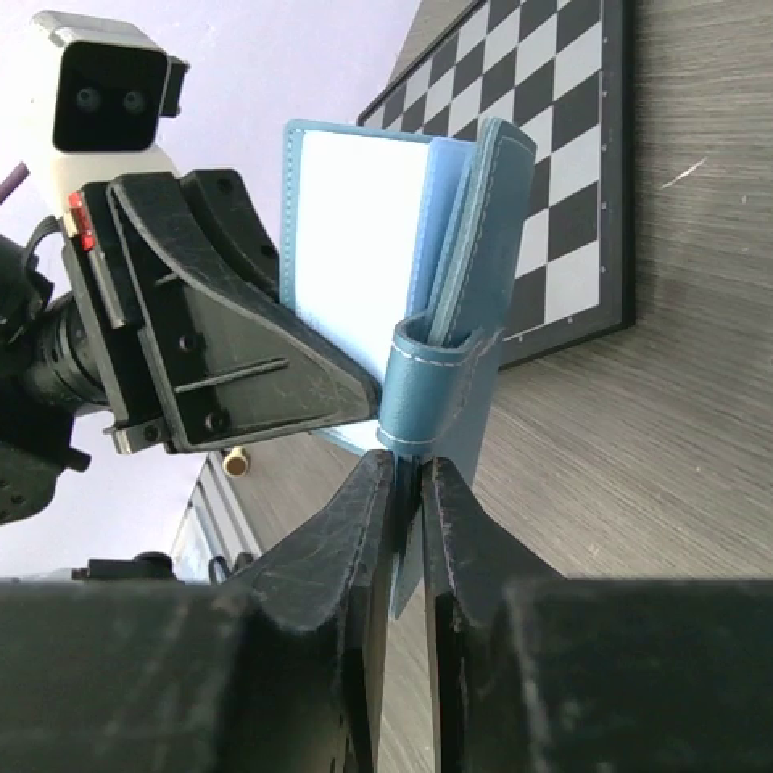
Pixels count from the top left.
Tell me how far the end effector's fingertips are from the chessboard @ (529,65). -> The fingertips are 37cm from the chessboard @ (529,65).
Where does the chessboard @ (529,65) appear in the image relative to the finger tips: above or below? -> In the image, the chessboard @ (529,65) is above the finger tips.
